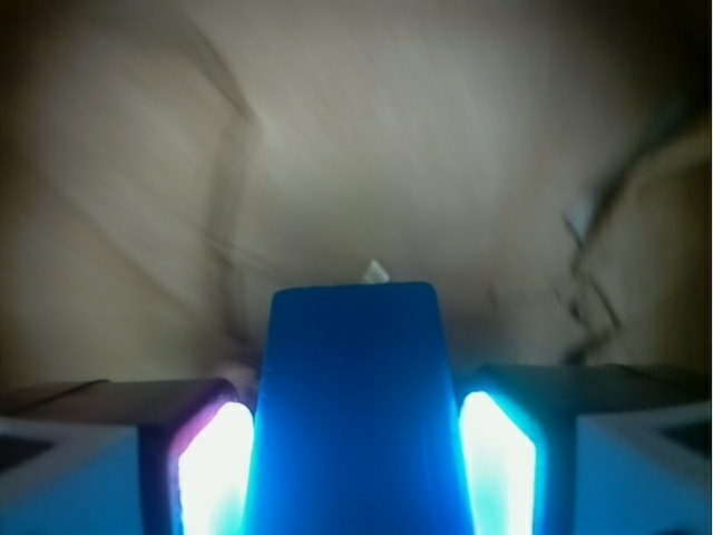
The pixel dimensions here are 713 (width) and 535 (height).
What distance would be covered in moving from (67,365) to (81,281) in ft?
0.094

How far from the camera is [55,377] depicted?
11.1 cm

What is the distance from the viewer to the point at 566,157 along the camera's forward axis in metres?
0.101

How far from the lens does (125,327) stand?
108 mm

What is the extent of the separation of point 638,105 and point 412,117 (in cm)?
6.7

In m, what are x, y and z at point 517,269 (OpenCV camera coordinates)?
(0.053, -0.001, 0.107)

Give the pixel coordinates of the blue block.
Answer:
(354, 414)

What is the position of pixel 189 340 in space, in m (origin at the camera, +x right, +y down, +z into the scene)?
(-0.045, 0.020, 0.109)

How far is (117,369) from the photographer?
11.1 centimetres

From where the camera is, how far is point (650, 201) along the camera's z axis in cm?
10.3

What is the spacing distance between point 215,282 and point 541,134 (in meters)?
0.101

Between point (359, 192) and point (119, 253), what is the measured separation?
0.233 ft

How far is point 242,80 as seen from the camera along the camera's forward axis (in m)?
0.095

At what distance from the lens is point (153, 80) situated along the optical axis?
9.5 centimetres

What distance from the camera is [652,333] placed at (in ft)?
0.366
